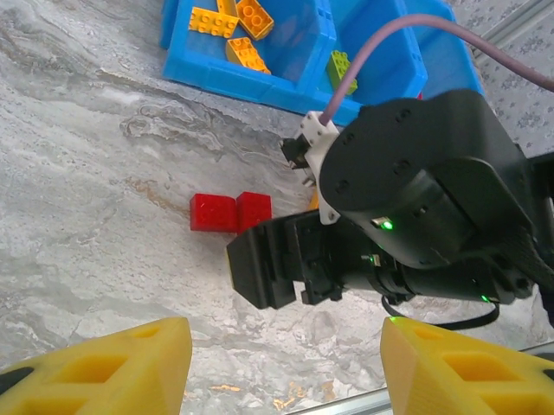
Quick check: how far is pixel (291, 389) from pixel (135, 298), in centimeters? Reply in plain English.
They're about 16.8 cm apart.
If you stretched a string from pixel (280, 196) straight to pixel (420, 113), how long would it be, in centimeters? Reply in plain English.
About 26.6 cm, straight-line.
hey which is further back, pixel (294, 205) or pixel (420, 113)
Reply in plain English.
pixel (294, 205)
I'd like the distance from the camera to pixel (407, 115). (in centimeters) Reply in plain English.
13.9 cm or so.
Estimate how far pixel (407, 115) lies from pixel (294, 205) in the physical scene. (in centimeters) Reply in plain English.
Around 26.6 cm, point to point.
